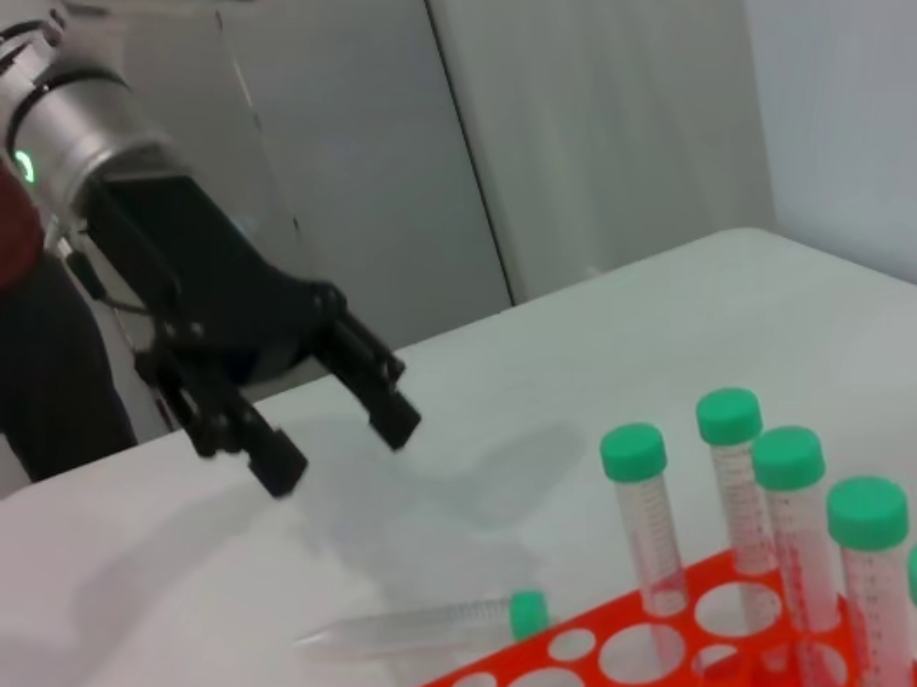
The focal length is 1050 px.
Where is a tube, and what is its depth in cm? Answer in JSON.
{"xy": [417, 628], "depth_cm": 47.7}
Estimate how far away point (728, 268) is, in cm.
78.2
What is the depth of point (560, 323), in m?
0.763
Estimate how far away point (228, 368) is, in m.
0.399
